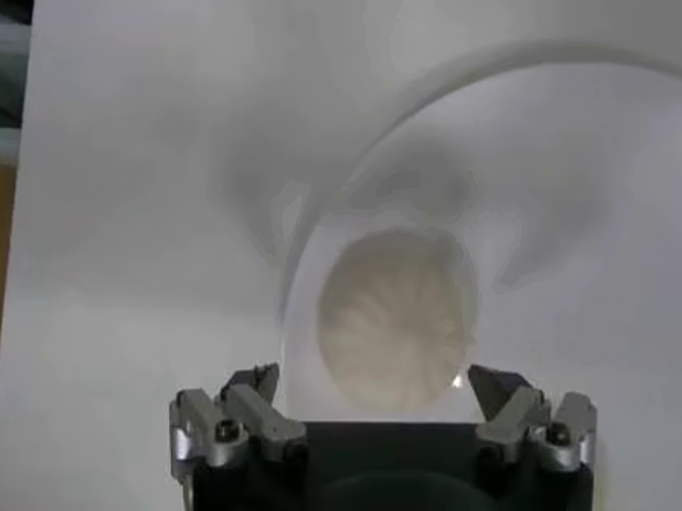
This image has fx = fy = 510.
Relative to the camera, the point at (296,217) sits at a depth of 29.5 centimeters.
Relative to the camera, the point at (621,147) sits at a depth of 27.0 centimeters.
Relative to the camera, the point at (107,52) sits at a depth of 30.5 centimeters.
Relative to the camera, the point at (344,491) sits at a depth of 13.3 centimeters.
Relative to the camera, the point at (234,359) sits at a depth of 29.5 centimeters.
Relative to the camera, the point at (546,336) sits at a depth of 28.0 centimeters.
